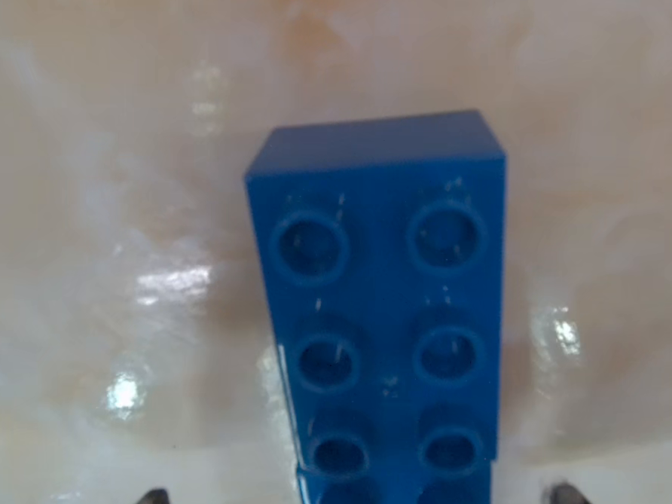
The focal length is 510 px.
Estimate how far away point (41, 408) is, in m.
0.106
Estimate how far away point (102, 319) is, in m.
0.096
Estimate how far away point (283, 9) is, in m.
0.073
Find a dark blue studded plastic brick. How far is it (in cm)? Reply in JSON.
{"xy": [378, 200], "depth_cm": 6.2}
